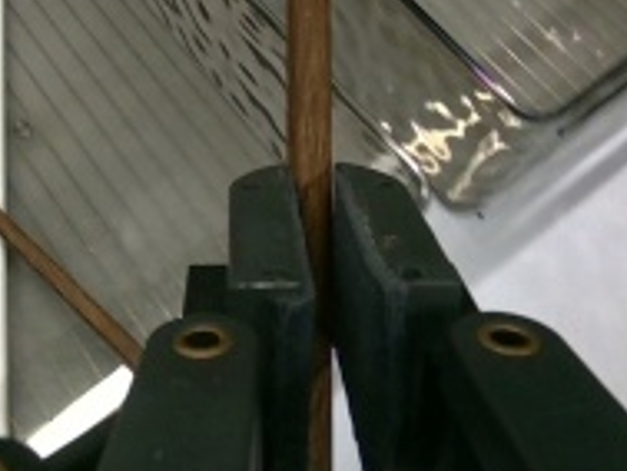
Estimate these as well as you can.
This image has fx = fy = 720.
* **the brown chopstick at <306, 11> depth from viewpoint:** 0.089 meters
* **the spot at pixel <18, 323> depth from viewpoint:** 0.247 meters
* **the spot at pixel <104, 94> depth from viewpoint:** 0.282 meters
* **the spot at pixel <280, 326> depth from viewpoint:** 0.073 meters
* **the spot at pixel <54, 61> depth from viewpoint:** 0.284 meters
